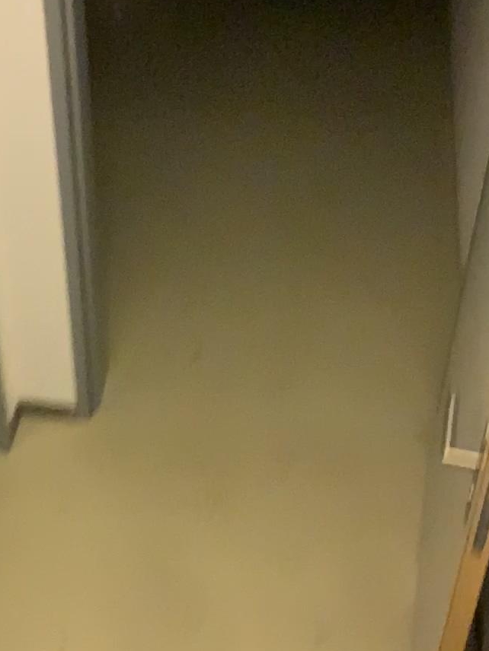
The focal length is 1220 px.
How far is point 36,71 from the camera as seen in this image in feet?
8.36

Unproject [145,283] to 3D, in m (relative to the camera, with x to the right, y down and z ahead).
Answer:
(-0.30, -0.13, 3.66)

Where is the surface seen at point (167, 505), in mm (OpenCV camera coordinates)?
(-192, 450, 3074)

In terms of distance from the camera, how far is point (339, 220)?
390 centimetres

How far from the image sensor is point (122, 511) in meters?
3.06

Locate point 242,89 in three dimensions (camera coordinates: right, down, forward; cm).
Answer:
(-1, -86, 444)

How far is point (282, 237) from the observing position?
3831 mm

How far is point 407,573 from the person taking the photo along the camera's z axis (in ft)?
9.57

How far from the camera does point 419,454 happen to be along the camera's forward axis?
3.21m

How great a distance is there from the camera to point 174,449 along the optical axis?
3.21 metres

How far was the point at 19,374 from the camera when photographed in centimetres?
309

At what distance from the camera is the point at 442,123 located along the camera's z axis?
4.29 metres
